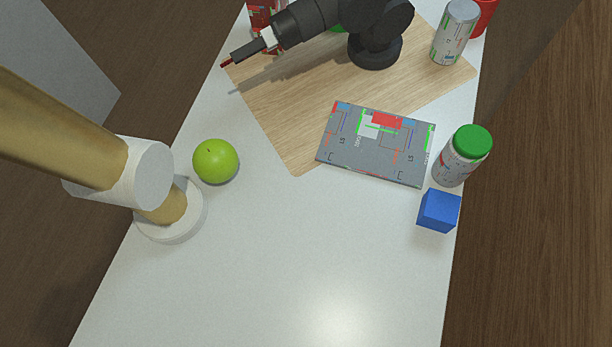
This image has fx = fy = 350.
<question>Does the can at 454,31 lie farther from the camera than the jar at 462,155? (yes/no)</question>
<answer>Yes</answer>
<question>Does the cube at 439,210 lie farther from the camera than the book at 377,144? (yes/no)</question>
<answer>No</answer>
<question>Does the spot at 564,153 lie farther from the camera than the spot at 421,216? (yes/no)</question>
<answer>Yes</answer>
